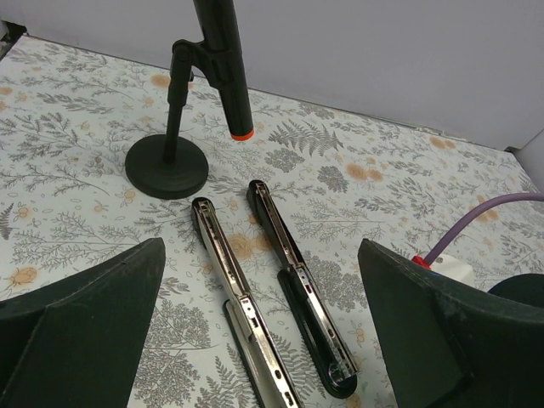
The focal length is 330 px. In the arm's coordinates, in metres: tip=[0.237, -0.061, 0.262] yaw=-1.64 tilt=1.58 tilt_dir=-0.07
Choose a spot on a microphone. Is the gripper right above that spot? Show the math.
Microphone: at (216, 14)
Going straight down, the gripper lands at: (184, 377)
Gap right in the image ~ -0.044 m (as if seen from straight overhead; perspective puts the point's pixel right of the landing spot)
Gap up in the image ~ 0.255 m
Image right, in the arm's axes = (cos(yaw), sin(yaw)) = (cos(-1.64), sin(-1.64)) = (-0.069, -0.998)
Image up, in the arm's axes = (-sin(yaw), cos(yaw)) = (0.998, -0.069)
Move = gap right * image right + gap up * image up = -0.044 * (-0.069, -0.998) + 0.255 * (0.998, -0.069) = (0.258, 0.026) m
Target = tip + move = (0.237, -0.061) + (0.258, 0.026) = (0.495, -0.035) m
Distance to move = sqrt(0.258**2 + 0.026**2) = 0.259 m
Lined up (within 0.02 m)? 0.259 >= 0.02, so no
